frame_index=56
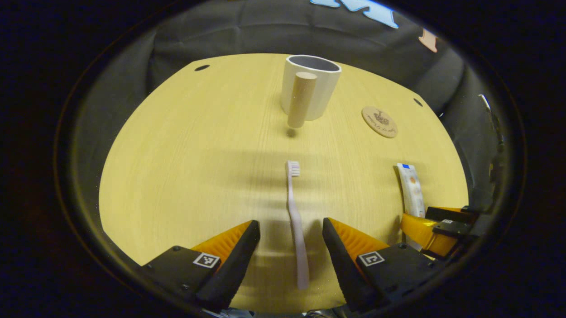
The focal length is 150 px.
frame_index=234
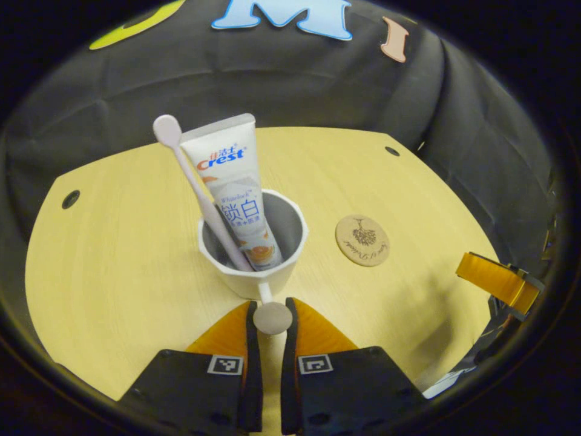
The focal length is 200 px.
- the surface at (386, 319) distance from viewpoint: 0.209m
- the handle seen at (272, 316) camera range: 0.108m
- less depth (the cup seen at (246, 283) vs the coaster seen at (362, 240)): the cup
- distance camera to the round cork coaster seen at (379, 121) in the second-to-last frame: 0.246m
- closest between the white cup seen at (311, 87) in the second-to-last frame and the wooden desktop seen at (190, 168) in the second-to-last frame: the white cup
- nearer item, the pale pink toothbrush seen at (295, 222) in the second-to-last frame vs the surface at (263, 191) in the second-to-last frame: the pale pink toothbrush seen at (295, 222) in the second-to-last frame
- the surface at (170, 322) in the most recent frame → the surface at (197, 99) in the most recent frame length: 0.558m
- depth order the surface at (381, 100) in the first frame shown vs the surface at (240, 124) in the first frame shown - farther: the surface at (381, 100) in the first frame shown
